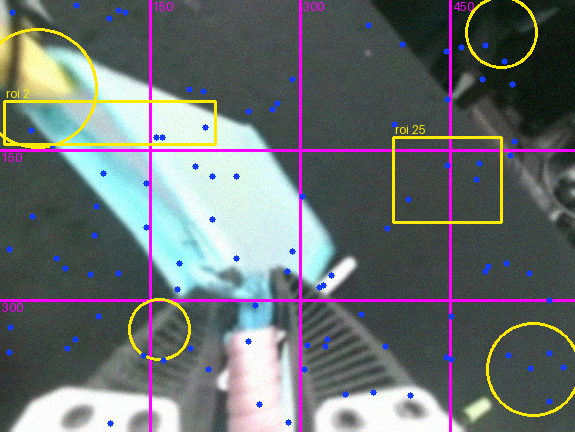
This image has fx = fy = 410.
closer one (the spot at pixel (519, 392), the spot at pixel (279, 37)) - the spot at pixel (519, 392)
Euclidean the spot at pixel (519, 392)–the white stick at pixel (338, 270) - 187 mm
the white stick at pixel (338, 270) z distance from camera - 324 mm
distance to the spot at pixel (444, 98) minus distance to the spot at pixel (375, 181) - 58 mm
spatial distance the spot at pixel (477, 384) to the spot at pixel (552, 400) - 75 mm
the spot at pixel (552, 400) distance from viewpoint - 346 mm
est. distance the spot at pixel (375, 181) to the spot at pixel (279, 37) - 167 mm
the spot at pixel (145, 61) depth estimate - 347 mm
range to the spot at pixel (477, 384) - 333 mm
